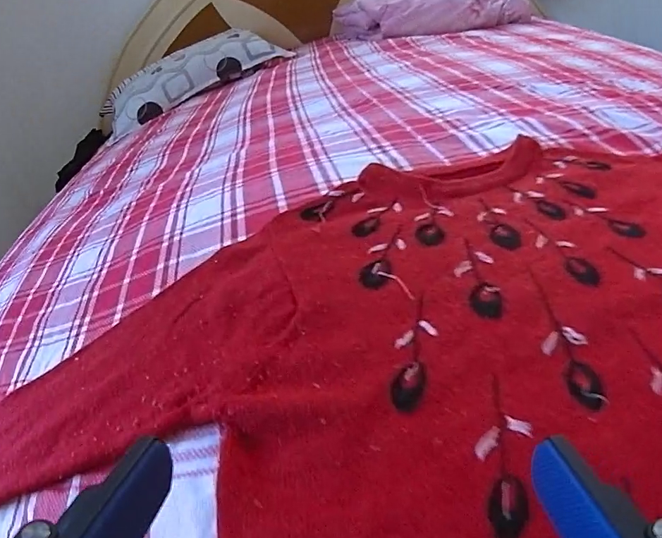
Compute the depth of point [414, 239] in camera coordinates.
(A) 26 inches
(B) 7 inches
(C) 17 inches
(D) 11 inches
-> (D) 11 inches
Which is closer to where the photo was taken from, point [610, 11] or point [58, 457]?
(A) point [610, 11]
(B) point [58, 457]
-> (B) point [58, 457]
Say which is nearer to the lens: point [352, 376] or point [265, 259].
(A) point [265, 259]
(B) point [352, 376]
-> (B) point [352, 376]
